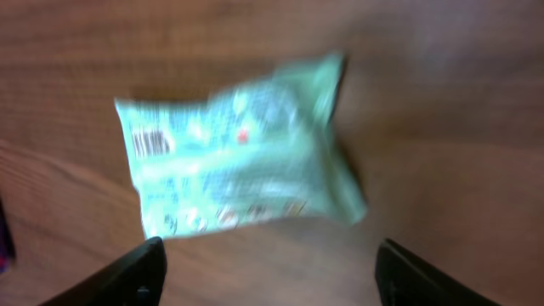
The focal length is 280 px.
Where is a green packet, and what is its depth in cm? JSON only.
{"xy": [236, 164], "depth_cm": 14.3}
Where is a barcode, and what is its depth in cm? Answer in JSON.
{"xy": [150, 140], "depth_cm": 15.7}
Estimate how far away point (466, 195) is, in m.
0.13
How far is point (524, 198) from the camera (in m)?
0.12
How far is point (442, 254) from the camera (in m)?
0.14
